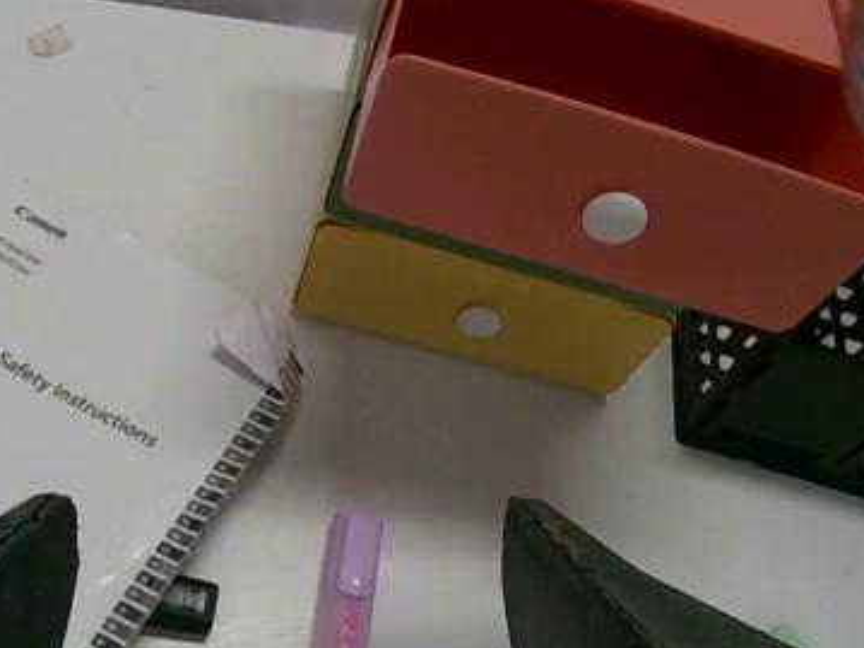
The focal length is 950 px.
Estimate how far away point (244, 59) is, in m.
0.62
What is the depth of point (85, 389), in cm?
42.8
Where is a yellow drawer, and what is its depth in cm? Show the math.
Location: (410, 292)
Edge pixels: (305, 262), (643, 358)
Apparent size = √((643 - 305)² + (358 - 262)²) = 351 px
Actual size ≈ 18.7 cm
Distance from the camera = focal length · actual size / apparent size = 950 · 18.7 / 351 = 50.6 cm
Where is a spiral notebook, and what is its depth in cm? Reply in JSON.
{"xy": [61, 360], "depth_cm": 43.4}
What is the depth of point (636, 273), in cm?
35.1
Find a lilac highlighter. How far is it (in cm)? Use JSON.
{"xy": [350, 569], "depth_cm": 42.1}
